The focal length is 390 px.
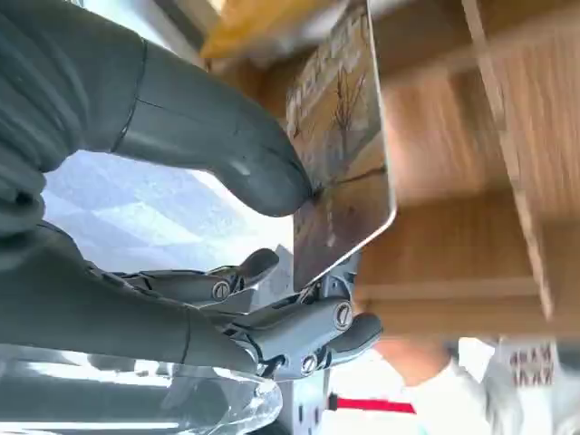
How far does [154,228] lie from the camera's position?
95.88 inches

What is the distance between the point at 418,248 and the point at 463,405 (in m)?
0.618

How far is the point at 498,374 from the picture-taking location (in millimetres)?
715

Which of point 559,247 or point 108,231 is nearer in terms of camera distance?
point 559,247

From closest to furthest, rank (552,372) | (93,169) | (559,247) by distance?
(559,247)
(552,372)
(93,169)

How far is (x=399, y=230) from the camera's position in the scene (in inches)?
8.71

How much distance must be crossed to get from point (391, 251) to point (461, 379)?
60.9cm

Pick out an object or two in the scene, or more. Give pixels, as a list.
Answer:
- printed card (340, 145)

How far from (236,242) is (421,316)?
2195 mm

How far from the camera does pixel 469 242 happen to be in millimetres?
195

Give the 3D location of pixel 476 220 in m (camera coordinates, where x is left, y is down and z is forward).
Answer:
(-0.098, 0.002, 0.199)

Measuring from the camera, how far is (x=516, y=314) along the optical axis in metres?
0.187

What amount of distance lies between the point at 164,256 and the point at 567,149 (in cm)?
284.3

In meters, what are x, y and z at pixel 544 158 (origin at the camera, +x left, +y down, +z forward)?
(-0.123, -0.029, 0.181)

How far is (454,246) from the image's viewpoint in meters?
0.199

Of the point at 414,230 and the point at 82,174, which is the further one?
the point at 82,174

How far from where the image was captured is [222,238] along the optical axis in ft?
7.784

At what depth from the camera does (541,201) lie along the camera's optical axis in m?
0.196
